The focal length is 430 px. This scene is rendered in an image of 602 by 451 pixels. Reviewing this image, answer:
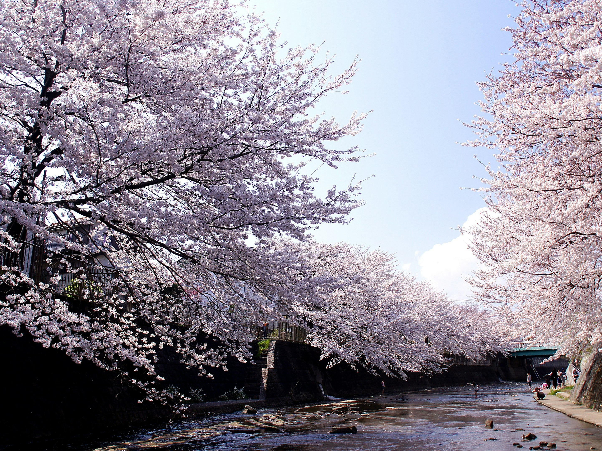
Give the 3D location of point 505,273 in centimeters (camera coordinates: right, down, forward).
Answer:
(588, 137, 1216)

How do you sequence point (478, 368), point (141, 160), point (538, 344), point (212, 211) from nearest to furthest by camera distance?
point (141, 160) < point (212, 211) < point (538, 344) < point (478, 368)

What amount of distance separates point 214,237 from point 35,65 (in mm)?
4031

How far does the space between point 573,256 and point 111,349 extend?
970cm

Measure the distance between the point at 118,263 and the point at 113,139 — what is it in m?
4.38

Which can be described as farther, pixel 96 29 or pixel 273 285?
pixel 273 285

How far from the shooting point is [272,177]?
8.49 meters

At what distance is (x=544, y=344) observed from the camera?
16545 mm

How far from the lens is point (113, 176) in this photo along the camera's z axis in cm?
695

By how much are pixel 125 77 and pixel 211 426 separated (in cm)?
961

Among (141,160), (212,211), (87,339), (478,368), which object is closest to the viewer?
(141,160)

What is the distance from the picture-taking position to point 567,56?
6.02 m

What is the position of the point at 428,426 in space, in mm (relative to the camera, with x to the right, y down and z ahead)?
(3636, 5703, 12126)

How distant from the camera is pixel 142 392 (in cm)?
1342

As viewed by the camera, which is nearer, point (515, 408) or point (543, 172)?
point (543, 172)

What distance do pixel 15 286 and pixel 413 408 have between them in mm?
16514

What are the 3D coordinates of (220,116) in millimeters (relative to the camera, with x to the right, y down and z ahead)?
(-1296, -1767, 7095)

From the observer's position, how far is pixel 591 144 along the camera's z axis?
6.83 meters

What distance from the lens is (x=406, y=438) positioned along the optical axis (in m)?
9.79

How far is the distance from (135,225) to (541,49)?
8693mm

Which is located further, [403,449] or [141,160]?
[403,449]

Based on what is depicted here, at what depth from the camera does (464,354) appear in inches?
1849

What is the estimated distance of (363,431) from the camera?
36.9 ft
